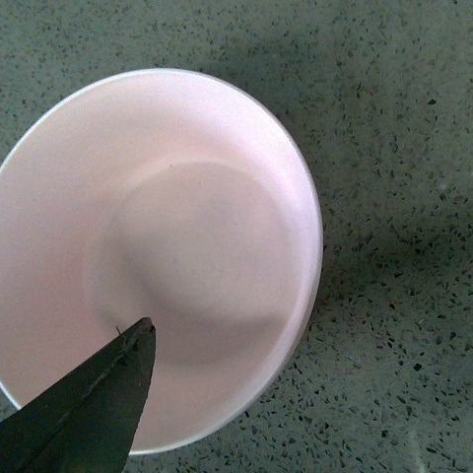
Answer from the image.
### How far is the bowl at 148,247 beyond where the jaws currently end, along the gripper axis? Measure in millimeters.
Estimated 67 mm.

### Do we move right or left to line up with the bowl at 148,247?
Confirmed: left.

